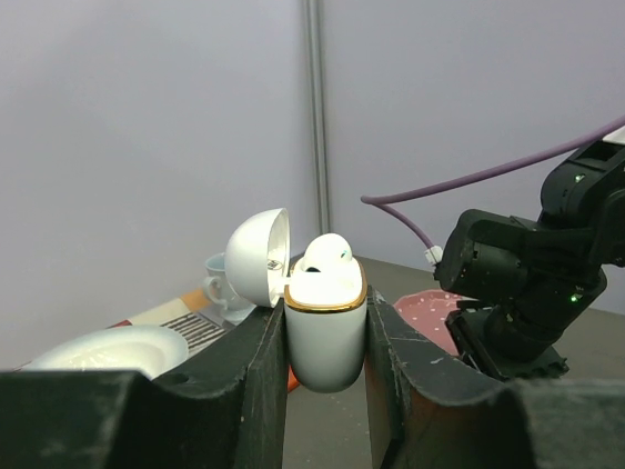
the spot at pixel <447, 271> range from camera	357 millimetres
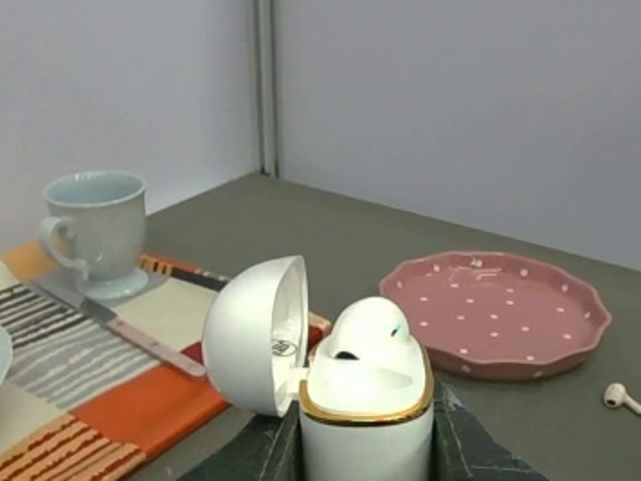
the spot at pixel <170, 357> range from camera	544 millimetres
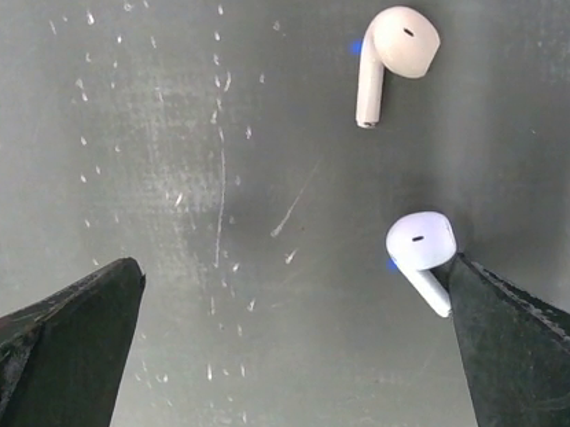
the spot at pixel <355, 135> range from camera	148 millimetres
